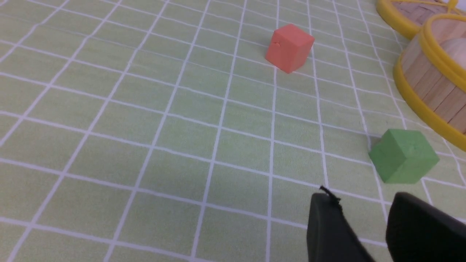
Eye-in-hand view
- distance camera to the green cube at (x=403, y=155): 27 cm
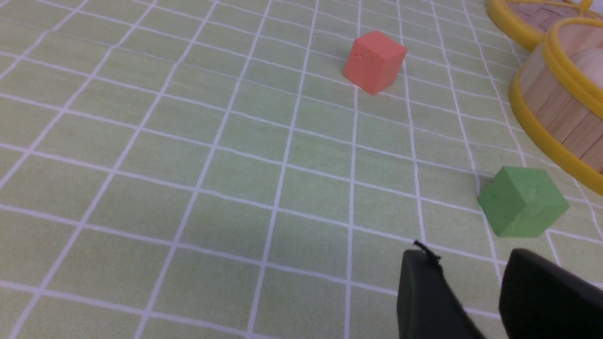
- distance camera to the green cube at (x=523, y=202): 27 cm
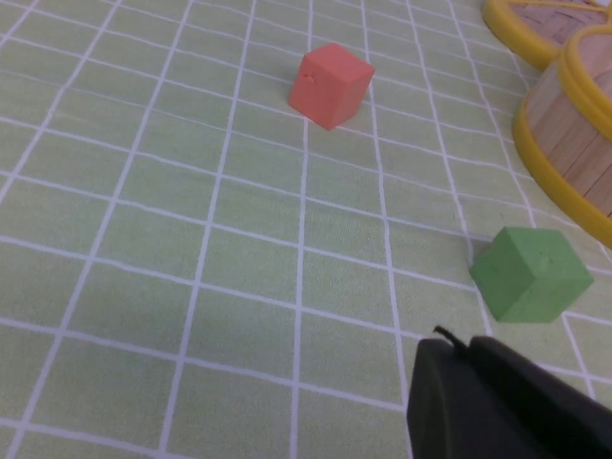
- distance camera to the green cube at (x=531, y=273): 27 cm
